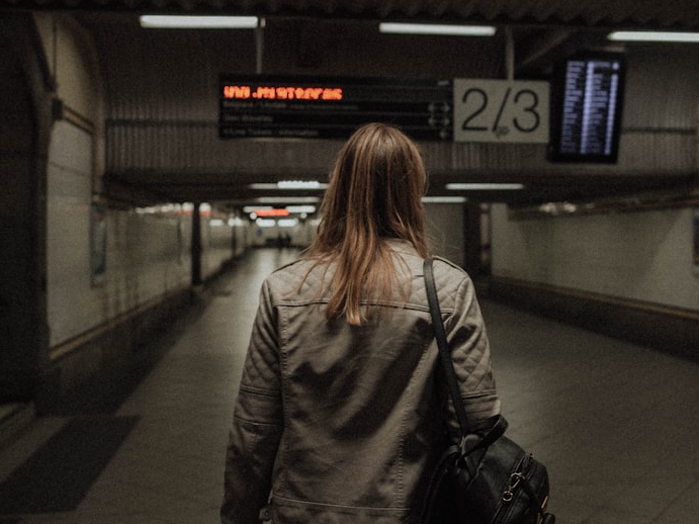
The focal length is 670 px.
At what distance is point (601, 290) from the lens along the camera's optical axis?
511 inches

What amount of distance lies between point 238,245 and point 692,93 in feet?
118

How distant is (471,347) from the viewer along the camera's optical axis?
1471 millimetres

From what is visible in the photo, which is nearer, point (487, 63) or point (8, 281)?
point (8, 281)

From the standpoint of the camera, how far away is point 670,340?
10613mm

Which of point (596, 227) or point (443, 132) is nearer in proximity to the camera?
point (443, 132)

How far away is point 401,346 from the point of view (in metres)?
1.46

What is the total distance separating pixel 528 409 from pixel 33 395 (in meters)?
4.92

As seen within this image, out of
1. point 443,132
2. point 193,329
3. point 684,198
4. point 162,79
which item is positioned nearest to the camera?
point 443,132

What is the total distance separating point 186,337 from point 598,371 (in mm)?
7046

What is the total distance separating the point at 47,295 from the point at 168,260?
745 cm

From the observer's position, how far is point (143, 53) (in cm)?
832

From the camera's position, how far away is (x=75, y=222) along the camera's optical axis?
765cm

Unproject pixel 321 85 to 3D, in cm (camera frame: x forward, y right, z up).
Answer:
(622, -27, 167)

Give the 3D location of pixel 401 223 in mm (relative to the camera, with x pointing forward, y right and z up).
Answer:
(1598, 125, 95)

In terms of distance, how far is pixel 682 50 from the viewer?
9121 mm

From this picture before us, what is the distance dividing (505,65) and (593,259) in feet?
20.0

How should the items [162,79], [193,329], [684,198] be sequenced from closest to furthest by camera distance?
[162,79] → [684,198] → [193,329]

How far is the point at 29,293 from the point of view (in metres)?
6.48

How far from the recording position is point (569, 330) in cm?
1283

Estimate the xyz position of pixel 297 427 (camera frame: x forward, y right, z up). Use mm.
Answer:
(1537, -116, -373)

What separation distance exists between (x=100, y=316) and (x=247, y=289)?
1280 centimetres

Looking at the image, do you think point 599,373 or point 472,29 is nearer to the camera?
point 472,29
